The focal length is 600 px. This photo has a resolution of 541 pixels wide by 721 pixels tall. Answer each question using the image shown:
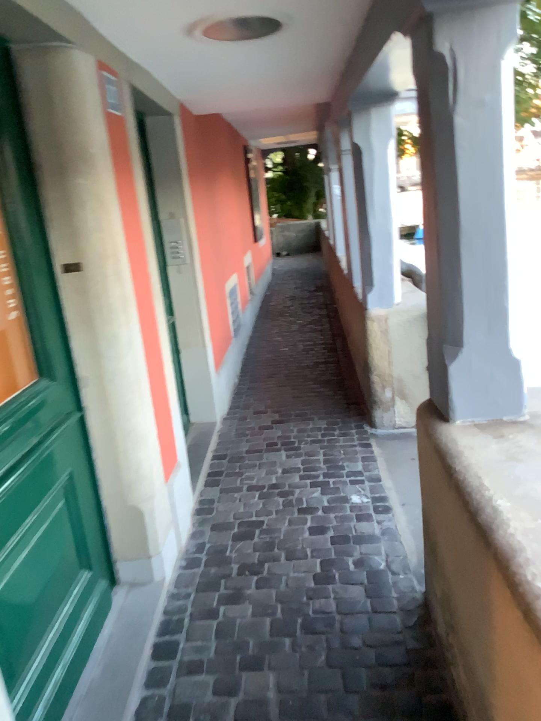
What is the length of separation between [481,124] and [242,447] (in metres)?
2.46

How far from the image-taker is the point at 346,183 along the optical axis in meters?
3.42

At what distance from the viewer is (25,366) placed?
2.24m

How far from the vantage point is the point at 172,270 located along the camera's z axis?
3508 mm

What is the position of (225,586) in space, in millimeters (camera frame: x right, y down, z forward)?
(-169, 897, 2295)

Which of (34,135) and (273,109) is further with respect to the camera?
(273,109)

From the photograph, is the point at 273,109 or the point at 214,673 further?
the point at 273,109

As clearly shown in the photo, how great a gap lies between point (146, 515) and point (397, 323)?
1.96 m

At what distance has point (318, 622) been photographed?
205 cm

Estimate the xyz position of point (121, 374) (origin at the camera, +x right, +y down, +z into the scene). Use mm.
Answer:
(-541, 81, 2182)

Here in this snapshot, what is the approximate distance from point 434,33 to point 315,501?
6.75ft

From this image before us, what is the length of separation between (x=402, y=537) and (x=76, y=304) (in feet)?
5.32

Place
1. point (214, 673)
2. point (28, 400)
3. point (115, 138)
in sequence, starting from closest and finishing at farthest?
1. point (28, 400)
2. point (214, 673)
3. point (115, 138)

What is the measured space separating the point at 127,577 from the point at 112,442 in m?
0.53

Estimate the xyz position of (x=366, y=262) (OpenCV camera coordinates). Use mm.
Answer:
(568, -531, 3494)

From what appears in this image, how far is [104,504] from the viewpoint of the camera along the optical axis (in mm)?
2238

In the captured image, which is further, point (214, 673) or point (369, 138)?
point (369, 138)

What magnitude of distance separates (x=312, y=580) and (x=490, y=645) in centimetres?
116

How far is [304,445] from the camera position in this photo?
3.56 m

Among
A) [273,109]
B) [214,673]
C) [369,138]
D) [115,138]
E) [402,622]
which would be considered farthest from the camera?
[273,109]

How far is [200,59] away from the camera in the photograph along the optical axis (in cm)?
259

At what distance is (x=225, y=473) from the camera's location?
328 centimetres

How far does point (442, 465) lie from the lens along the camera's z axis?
5.24 ft
